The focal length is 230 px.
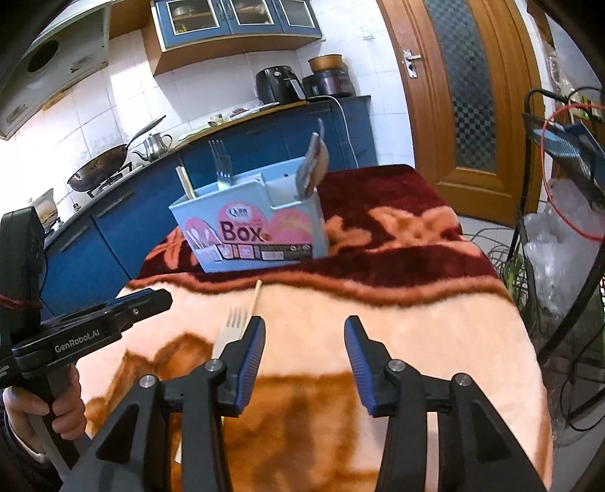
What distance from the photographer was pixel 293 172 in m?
0.275

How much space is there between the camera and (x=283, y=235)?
262 mm

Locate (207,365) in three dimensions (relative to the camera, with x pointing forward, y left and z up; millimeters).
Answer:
(74, 35, -38)

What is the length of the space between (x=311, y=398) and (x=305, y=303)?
9.6 cm

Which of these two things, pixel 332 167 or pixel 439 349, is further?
pixel 332 167

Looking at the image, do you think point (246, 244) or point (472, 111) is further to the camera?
point (472, 111)

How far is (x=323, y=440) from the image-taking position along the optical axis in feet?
0.390

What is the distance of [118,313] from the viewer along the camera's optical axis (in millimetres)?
112

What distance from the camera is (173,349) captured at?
8.47 inches

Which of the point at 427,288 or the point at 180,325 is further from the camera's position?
the point at 180,325

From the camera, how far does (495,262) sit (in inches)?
34.28

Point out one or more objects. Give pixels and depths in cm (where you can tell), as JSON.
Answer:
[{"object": "light blue utensil box", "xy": [250, 223], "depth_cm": 25.7}, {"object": "wire rack", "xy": [571, 154]}, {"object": "chopstick", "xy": [255, 299], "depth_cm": 24.4}, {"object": "blue kitchen counter", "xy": [114, 227], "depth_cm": 59.1}, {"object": "fork", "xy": [227, 333], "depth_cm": 21.5}]

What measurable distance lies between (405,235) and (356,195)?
0.139m

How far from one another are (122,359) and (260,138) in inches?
36.62

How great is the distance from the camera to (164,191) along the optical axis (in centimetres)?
68.7

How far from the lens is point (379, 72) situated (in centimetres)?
103.0

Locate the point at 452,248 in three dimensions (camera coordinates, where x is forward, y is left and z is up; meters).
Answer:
(0.221, -0.167, 0.016)

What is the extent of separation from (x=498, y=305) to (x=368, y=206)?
0.798ft
